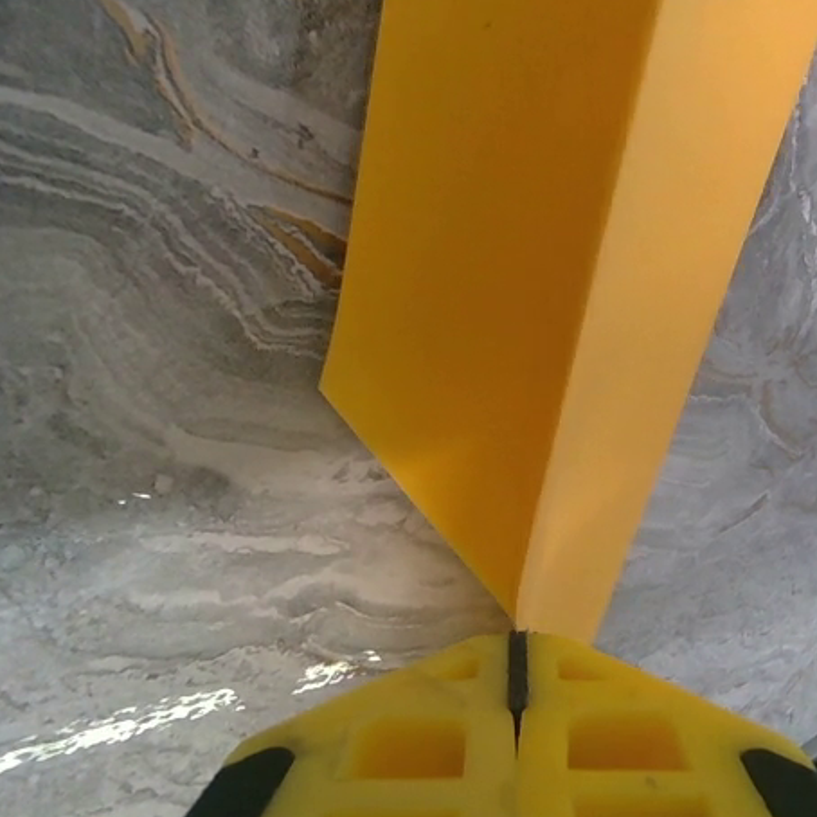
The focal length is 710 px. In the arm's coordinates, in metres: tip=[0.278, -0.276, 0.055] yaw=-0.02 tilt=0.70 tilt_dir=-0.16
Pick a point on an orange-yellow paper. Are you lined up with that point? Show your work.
Orange-yellow paper: pixel (574, 130)
Where the gripper would land if it went straight down: (357, 517)
Error right in the image: about 0.012 m
Error up in the image: about 0.066 m
Image right, in the arm's axes = (cos(yaw), sin(yaw)) = (cos(-0.02), sin(-0.02)) = (1.000, -0.020)
Image up, in the arm's axes = (-sin(yaw), cos(yaw)) = (0.020, 1.000)
Move = error right * image right + error up * image up = 0.012 * (1.000, -0.020) + 0.066 * (0.020, 1.000) = (0.013, 0.066) m
Goal = tip + move = (0.278, -0.276) + (0.013, 0.066) = (0.291, -0.210) m
Distance to move = sqrt(0.013^2 + 0.066^2) = 0.067 m
Lined up (within 0.02 m)? 0.067 >= 0.02, so no
